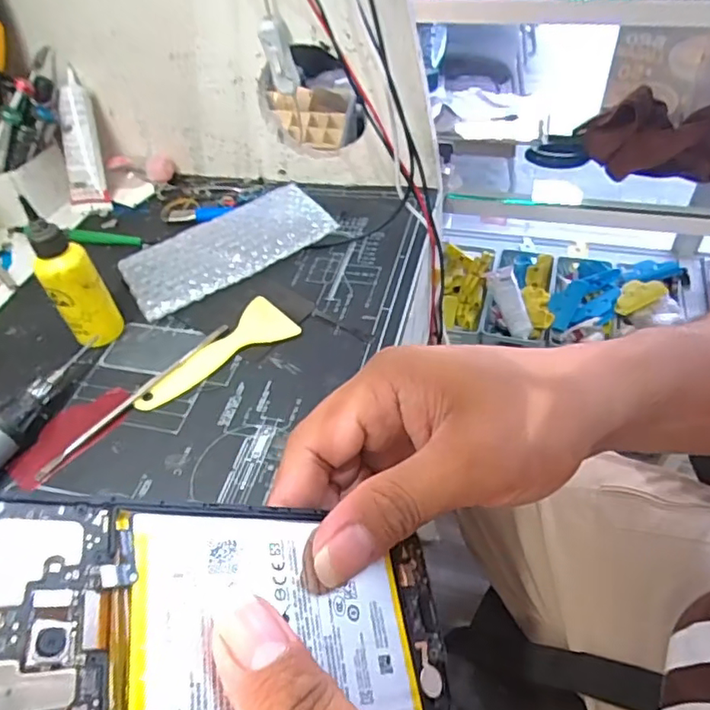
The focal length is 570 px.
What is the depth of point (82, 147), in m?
0.54
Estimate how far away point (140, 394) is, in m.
0.40
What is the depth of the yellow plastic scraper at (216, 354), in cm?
41.9
